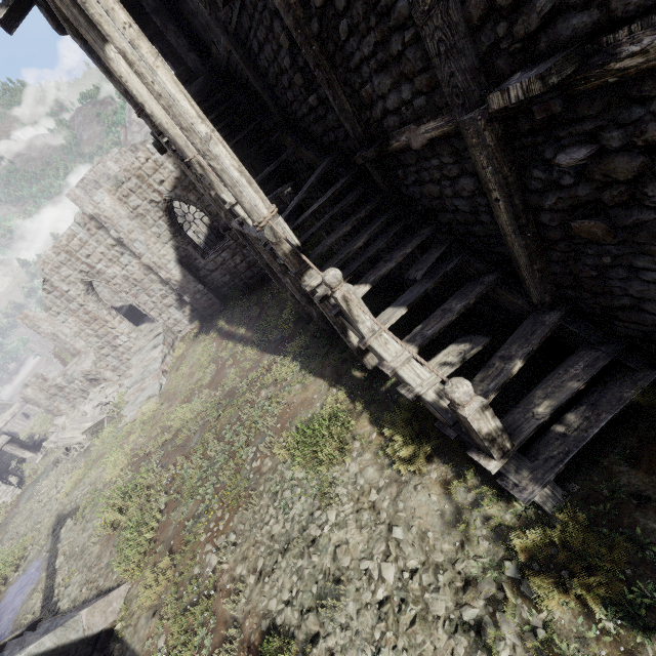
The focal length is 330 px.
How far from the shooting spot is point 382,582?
169 inches

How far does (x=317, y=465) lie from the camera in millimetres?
6391

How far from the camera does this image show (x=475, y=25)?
111 inches

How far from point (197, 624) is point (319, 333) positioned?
6841 mm

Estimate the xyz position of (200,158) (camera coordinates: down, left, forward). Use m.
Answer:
(-3.45, 2.60, 6.68)

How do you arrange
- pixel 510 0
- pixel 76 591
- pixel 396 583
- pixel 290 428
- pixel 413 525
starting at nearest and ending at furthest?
pixel 510 0 → pixel 396 583 → pixel 413 525 → pixel 290 428 → pixel 76 591

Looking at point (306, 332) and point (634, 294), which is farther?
point (306, 332)

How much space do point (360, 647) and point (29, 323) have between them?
29.7 m

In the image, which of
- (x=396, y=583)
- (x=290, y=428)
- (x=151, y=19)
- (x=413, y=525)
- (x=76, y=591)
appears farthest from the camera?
(x=151, y=19)

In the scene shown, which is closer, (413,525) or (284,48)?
(413,525)

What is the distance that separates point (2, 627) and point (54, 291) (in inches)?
557

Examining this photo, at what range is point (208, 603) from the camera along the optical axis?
5.59 meters

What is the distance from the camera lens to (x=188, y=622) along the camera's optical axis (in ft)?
18.7

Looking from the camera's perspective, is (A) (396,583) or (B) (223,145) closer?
(A) (396,583)

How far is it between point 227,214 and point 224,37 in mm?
3872

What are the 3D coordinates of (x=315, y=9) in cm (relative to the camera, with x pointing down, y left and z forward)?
(-414, 17, 427)

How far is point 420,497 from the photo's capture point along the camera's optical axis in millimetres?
4762

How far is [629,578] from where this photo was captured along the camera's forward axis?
3.06m

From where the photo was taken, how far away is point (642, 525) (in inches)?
127

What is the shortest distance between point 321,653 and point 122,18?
8.34 m

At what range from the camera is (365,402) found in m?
6.80

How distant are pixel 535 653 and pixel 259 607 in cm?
385

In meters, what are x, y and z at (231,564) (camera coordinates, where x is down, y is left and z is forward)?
(4.33, 1.78, 6.02)
